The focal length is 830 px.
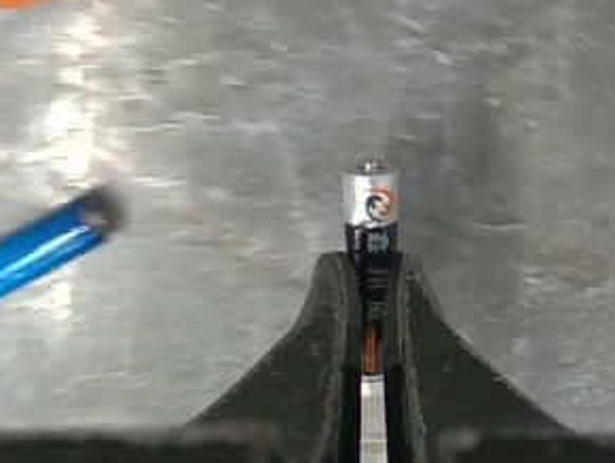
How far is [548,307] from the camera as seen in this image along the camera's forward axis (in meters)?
0.167

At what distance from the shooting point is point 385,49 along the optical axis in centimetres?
15.5

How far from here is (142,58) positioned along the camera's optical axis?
16.0cm

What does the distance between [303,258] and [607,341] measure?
0.065m

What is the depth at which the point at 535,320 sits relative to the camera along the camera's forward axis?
168mm

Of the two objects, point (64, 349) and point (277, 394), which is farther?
point (64, 349)

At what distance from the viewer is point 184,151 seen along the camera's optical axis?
16.4cm

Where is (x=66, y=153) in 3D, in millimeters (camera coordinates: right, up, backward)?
(-47, 16, -167)

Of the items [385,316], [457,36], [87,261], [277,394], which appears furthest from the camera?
[87,261]

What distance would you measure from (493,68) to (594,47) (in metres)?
0.020

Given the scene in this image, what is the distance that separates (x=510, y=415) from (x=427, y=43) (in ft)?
0.300

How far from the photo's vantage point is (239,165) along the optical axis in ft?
0.539

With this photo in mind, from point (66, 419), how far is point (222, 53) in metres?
0.086

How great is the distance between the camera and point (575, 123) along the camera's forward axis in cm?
15.5

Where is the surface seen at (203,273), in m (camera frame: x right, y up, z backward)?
(-0.021, -0.008, -0.172)

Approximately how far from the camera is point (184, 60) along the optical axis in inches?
6.26

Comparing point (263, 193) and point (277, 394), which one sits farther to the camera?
point (263, 193)

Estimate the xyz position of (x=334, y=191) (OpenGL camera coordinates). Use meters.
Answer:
(0.006, 0.008, -0.164)

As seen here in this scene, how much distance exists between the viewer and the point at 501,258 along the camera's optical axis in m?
0.165

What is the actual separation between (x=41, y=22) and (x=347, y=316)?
89 millimetres

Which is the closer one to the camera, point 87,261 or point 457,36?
point 457,36

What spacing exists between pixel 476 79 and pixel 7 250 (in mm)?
96

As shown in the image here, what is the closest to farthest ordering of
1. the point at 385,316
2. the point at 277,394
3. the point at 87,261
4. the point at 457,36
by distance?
1. the point at 277,394
2. the point at 385,316
3. the point at 457,36
4. the point at 87,261
